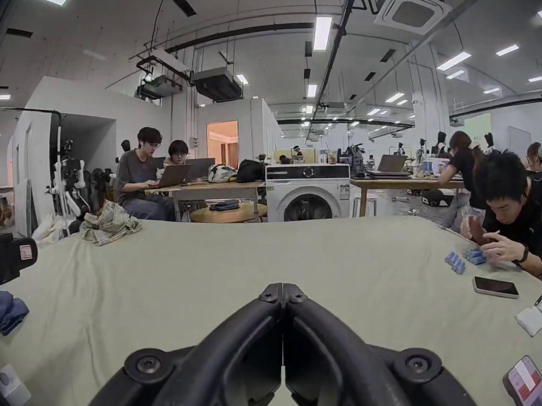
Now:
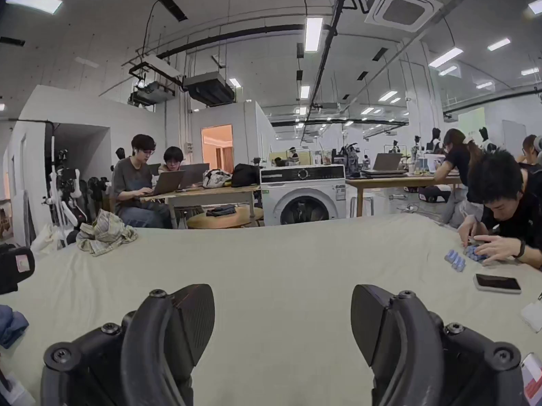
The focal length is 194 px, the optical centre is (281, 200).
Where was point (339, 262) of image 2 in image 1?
[341, 260]
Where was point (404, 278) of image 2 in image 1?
[405, 278]
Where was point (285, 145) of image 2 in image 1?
[290, 144]
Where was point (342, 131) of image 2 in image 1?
[347, 131]
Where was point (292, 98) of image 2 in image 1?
[298, 96]
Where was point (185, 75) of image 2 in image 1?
[193, 70]
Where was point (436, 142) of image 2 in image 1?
[441, 146]
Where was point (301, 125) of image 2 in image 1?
[307, 124]
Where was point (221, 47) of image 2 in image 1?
[229, 44]
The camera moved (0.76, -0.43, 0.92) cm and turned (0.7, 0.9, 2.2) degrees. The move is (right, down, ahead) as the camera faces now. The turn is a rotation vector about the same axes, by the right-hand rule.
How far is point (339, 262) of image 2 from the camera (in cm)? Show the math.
Match in image 1: (341, 260)
Lens distortion: small
With the camera's turn undone = (341, 260) rotated by (-0.7, -0.9, -2.2) degrees = (340, 260)
Shift in y = 260 - 262 = -2 px, too small to triangulate
Depth by eye ≈ 54.0 cm
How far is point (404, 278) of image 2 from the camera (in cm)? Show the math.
Match in image 1: (405, 278)
Lens distortion: too large to triangulate
Depth by eye ≈ 40.4 cm
